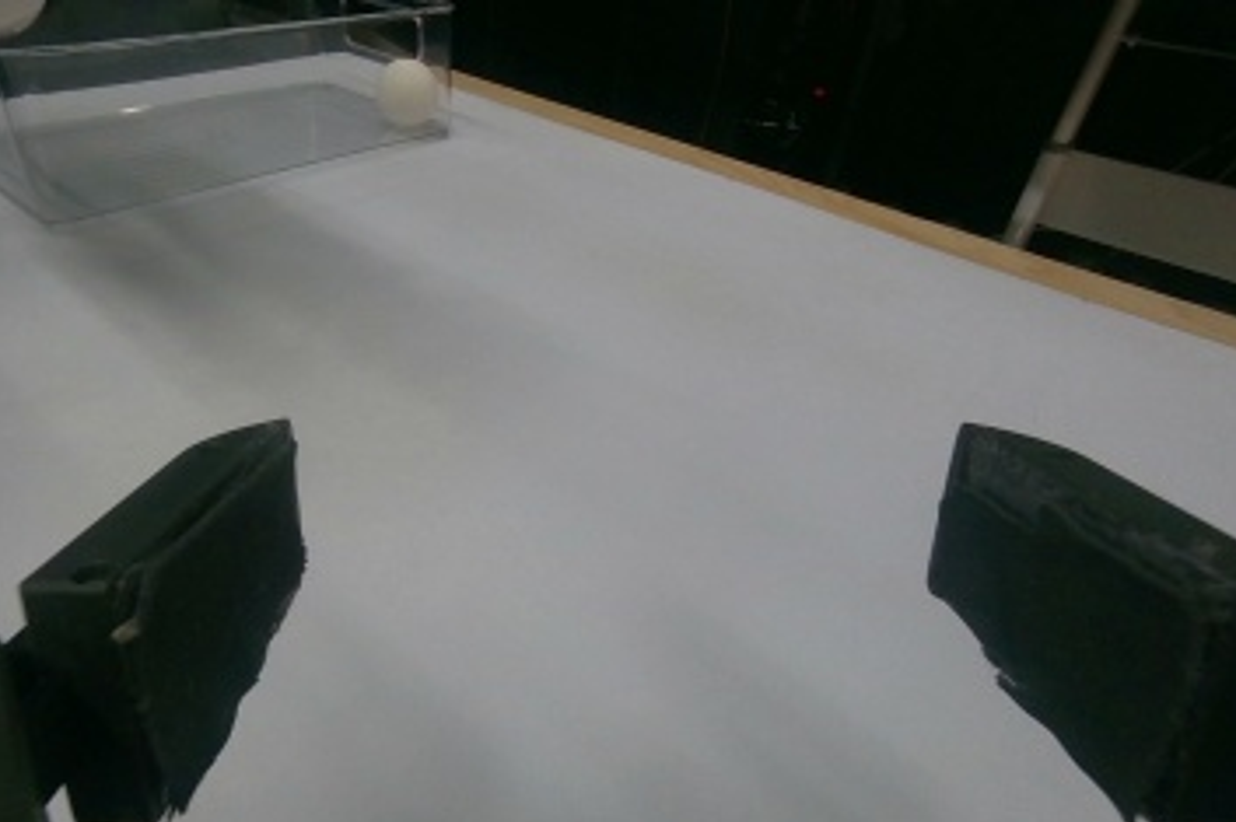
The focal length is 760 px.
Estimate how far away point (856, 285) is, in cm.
36.3
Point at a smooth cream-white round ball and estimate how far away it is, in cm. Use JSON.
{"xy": [407, 96], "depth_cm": 46.1}
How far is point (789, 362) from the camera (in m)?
0.303
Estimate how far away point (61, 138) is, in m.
0.335
